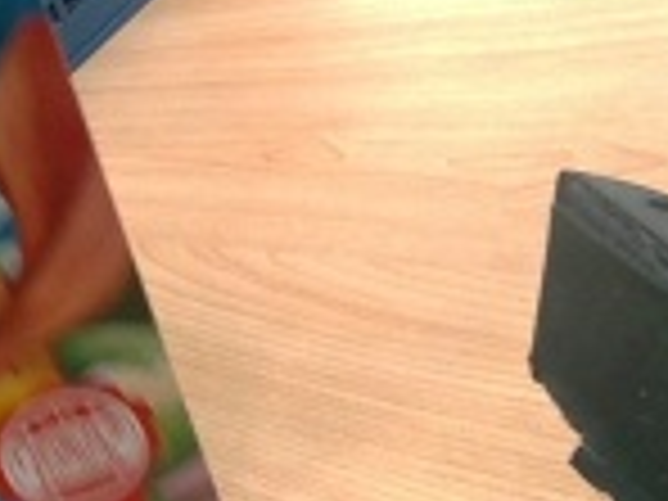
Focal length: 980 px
1. Determine whether the surface at (218, 264) is positioned at a distance of less than 20 centimeters from the camera. (yes/no)
no
2. Give me the range from the camera to the surface at (385, 458). [centimeters] Answer in a sentence.
From where the picture was taken, the surface at (385, 458) is about 23.2 centimeters away.
3. When you look at this photo, can you tell me which of the two, the surface at (295, 300) or the surface at (399, 471), is positioned farther away from the camera that took it? Answer in a sentence.
Of the surface at (295, 300) and the surface at (399, 471), the more remote from the camera is the surface at (295, 300).
4. At what distance from the camera does the surface at (503, 124) appear (centimeters)? Answer in a sentence.
Measured from the camera, the surface at (503, 124) is 32.3 centimeters away.
5. Which is at less depth: the surface at (38, 286) or the surface at (561, 65)? Answer in a sentence.
From the camera's viewpoint, the closer of the surface at (38, 286) and the surface at (561, 65) is the surface at (38, 286).
6. What's the length of the vector from the surface at (561, 65) to the surface at (38, 286) (centimeters)? Answer in a sentence.
The direct distance between the surface at (561, 65) and the surface at (38, 286) works out to 20.9 centimeters.
